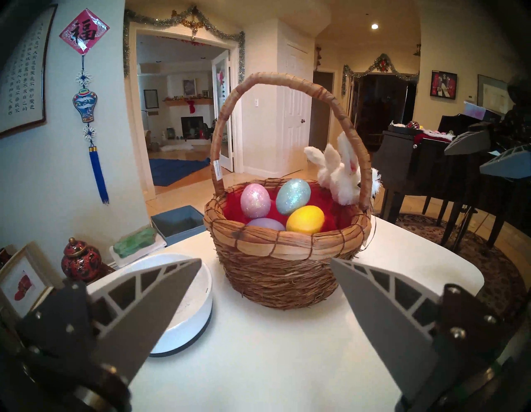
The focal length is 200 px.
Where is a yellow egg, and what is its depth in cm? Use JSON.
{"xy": [305, 220], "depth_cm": 23.0}
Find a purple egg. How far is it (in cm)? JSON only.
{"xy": [265, 224], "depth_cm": 23.9}
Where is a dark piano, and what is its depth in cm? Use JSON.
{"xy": [431, 161], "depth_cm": 94.7}
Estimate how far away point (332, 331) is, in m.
0.239
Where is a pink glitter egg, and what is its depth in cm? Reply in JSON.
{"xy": [255, 200], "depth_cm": 25.6}
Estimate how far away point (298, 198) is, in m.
0.255
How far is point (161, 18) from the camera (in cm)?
186.2
